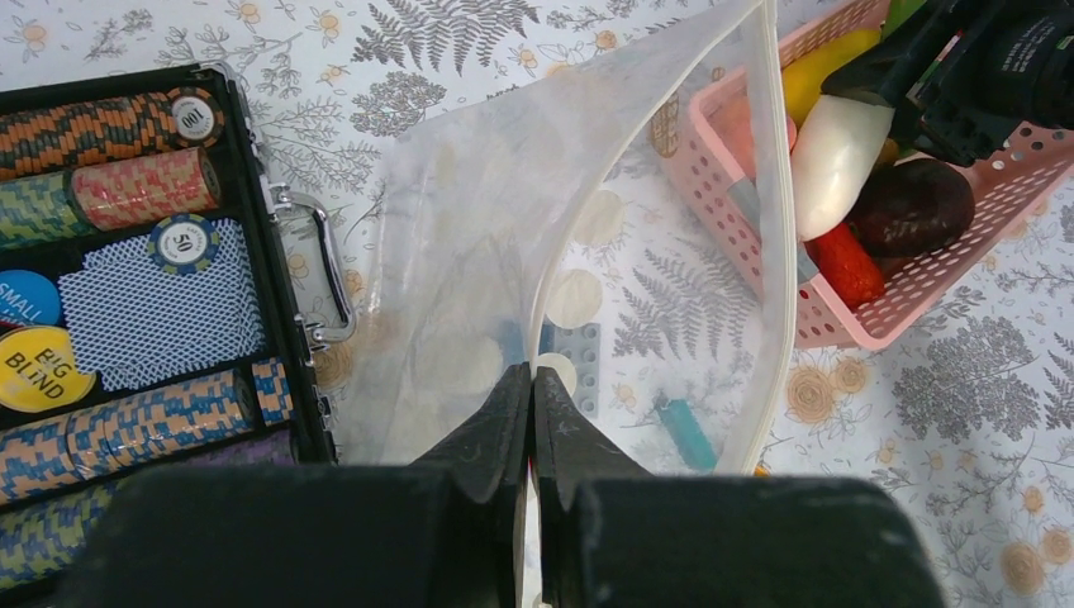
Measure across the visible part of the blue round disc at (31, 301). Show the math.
Actual span: about 3.3 cm
Endpoints: (31, 271), (31, 324)
Apparent span = 324 - 271 = 53 px
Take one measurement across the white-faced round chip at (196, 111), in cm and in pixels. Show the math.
Actual span: about 3.9 cm
Endpoints: (191, 86), (204, 145)
Apparent span = sqrt((204 - 191)^2 + (145 - 86)^2) = 60 px
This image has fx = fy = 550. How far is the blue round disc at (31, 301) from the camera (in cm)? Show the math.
Depth = focal length * actual span / apparent span = 550 * 3.3 / 53 = 34.2 cm
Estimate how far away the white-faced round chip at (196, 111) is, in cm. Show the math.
Depth = focal length * actual span / apparent span = 550 * 3.9 / 60 = 35.8 cm
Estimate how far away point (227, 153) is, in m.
0.356
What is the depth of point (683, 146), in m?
0.392
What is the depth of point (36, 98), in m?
0.328
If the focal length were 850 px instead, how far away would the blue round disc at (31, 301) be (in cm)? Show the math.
Depth = focal length * actual span / apparent span = 850 * 3.3 / 53 = 52.9 cm
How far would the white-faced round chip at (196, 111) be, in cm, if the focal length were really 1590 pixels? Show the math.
Depth = focal length * actual span / apparent span = 1590 * 3.9 / 60 = 103.3 cm
